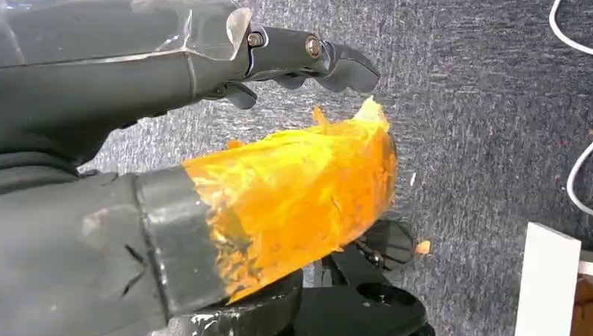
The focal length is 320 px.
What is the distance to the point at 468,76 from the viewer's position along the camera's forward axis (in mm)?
592

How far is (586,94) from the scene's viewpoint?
1.719ft

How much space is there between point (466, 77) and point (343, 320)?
552mm

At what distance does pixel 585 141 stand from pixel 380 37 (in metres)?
0.407

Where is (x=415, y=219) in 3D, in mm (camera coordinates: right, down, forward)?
(237, 103, 628)

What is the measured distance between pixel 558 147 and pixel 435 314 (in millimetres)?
377

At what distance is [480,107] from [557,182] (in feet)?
0.591

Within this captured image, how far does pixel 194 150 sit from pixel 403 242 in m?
0.549

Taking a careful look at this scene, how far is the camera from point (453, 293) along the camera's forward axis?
60.5cm

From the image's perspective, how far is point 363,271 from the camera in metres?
0.329

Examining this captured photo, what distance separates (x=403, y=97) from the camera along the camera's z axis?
0.637 m

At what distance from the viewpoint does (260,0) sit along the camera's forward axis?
75.3cm

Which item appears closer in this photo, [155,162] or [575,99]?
[575,99]

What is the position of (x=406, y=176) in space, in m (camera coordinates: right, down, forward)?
(0.220, 0.018, 0.636)

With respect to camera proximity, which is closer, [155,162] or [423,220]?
[423,220]

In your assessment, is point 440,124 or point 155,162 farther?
point 155,162

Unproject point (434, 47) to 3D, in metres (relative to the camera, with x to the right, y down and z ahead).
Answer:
(0.272, -0.235, 0.615)

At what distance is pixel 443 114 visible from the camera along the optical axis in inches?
23.99

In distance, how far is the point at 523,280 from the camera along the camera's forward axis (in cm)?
55.0

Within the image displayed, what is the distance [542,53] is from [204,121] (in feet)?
2.383

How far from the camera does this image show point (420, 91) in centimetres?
62.5
